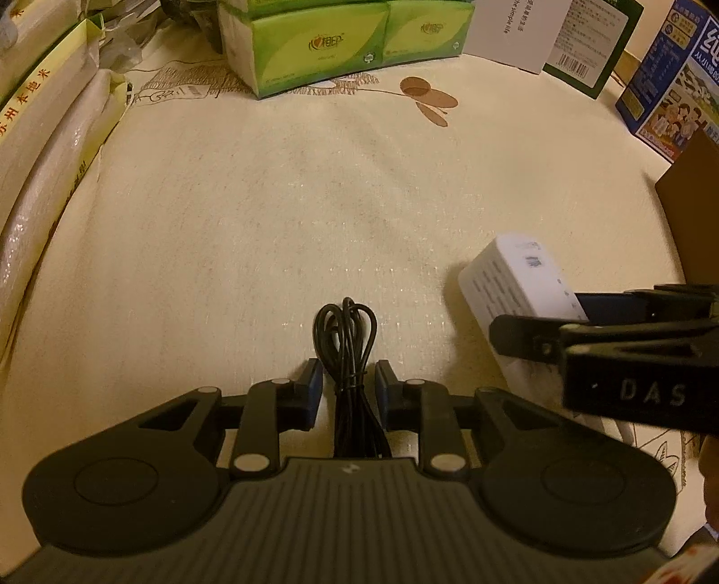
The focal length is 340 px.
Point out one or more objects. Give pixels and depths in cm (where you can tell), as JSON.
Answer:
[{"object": "repeater", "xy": [517, 279], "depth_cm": 14.9}, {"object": "blue carton", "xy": [674, 86]}, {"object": "coiled black cable", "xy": [345, 342]}]

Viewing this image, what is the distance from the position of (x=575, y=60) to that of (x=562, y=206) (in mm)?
331

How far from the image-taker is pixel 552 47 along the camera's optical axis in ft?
1.097

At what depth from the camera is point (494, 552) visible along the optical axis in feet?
0.118

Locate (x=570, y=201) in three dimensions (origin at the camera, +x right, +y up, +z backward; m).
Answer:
(0.193, 0.075, -0.242)

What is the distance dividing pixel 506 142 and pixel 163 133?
30.7 cm

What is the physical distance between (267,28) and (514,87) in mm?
295

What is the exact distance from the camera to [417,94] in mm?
282

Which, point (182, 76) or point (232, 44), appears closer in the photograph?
point (232, 44)

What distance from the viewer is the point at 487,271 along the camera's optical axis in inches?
6.44

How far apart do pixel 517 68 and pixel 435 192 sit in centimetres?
32.3

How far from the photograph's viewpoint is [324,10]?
0.209 meters

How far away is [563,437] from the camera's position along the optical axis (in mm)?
61

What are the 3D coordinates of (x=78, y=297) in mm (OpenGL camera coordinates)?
(-181, -8, -170)

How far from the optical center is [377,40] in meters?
0.263

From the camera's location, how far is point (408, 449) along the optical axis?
145 millimetres

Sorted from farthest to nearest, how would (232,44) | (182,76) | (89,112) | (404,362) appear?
(182,76) → (232,44) → (89,112) → (404,362)

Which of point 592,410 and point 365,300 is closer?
point 592,410
